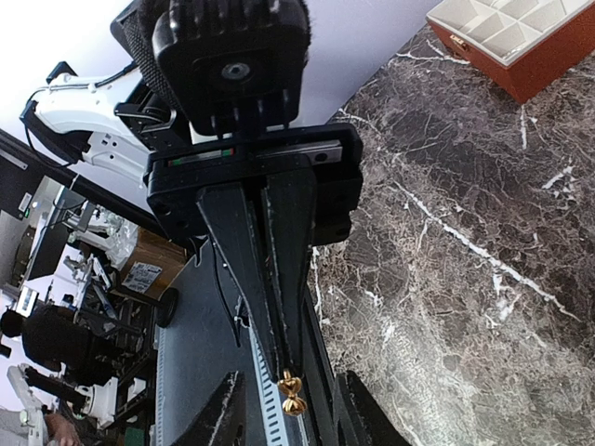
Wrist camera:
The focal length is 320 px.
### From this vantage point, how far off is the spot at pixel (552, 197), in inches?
9.0 in.

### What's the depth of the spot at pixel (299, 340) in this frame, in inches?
4.3 in.

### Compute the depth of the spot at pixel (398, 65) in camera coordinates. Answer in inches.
20.0 in.

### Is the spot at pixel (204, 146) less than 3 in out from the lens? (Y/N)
N.

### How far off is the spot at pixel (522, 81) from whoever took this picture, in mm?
265 mm.

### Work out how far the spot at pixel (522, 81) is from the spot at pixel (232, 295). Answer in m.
0.553 m.

